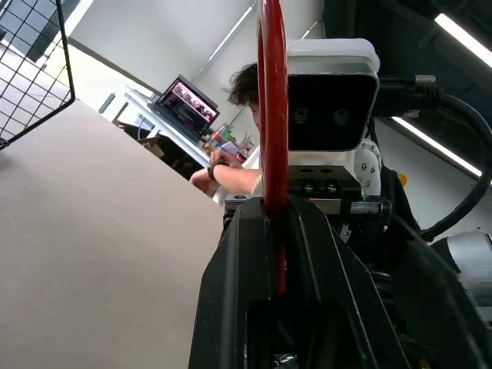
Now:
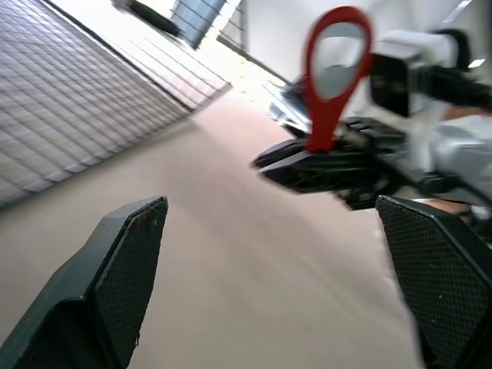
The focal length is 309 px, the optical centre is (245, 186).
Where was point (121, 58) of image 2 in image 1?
out of view
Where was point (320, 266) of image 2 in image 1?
[145, 312]
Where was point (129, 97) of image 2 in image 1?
out of view
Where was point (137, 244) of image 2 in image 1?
on the gripper
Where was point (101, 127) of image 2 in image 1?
out of view
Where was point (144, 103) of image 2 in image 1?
out of view
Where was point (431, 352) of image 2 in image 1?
on the gripper
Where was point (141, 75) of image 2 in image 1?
out of view
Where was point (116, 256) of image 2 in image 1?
on the gripper
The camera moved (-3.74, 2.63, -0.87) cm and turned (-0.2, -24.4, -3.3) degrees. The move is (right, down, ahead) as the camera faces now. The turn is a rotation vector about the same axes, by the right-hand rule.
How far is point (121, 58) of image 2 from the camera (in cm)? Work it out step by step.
In image 1: out of view, so can't triangulate
Depth by eye ≈ 32.0 cm
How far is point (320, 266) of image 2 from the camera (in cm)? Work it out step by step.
In image 1: (145, 312)
Lens distortion: small
With the camera's turn undone = (145, 312) rotated by (0.2, 24.4, 3.3) degrees = (273, 303)
Parallax in x = 273 − 320 = -47 px
Pixels from centre = 273 − 245 = 28 px
Depth = (focal length × move right − pixels from centre × move ahead) / parallax = (309 × (-3.74) − 28 × (-0.87)) / (-47) = (-1155.66 − (-24.36)) / (-47) = -1131.3 / (-47) = 24.1 cm
